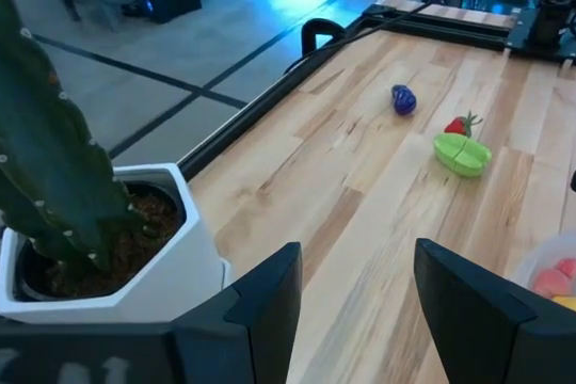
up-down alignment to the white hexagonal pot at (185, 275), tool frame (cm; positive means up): -9.1
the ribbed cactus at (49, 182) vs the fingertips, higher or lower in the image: higher
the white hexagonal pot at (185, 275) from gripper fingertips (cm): 19.5
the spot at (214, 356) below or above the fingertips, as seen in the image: below
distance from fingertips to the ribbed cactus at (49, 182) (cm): 18.0
